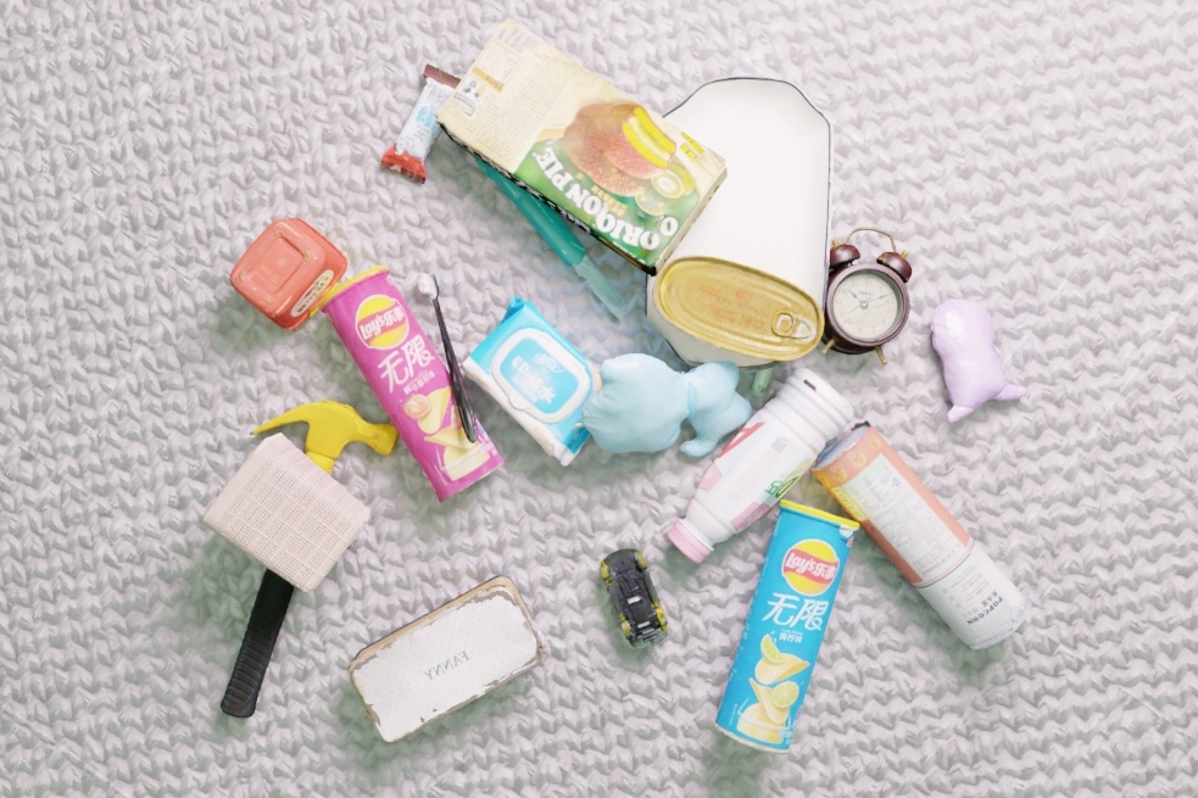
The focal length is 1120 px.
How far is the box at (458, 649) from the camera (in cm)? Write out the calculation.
Endpoints: (364, 704), (529, 613)
Real size ≈ 17.1 cm
Apparent size = √((529 − 364)² + (704 − 613)²) = 188 px
Distance from the camera = focal length × real size ÷ apparent size = 1120 × 17.1 ÷ 188 = 101.9 cm
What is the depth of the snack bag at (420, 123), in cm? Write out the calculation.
Endpoints: (447, 72), (402, 175)
Real size ≈ 10.4 cm
Apparent size = √((447 − 402)² + (175 − 72)²) = 112 px
Distance from the camera = focal length × real size ÷ apparent size = 1120 × 10.4 ÷ 112 = 104.0 cm
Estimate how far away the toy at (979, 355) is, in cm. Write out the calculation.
Endpoints: (947, 299), (985, 403)
Real size ≈ 10.0 cm
Apparent size = √((985 − 947)² + (403 − 299)²) = 111 px
Distance from the camera = focal length × real size ÷ apparent size = 1120 × 10.0 ÷ 111 = 100.9 cm
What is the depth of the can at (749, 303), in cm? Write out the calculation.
Endpoints: (656, 279), (821, 336)
Real size ≈ 15.2 cm
Apparent size = √((821 − 656)² + (336 − 279)²) = 175 px
Distance from the camera = focal length × real size ÷ apparent size = 1120 × 15.2 ÷ 175 = 97.3 cm
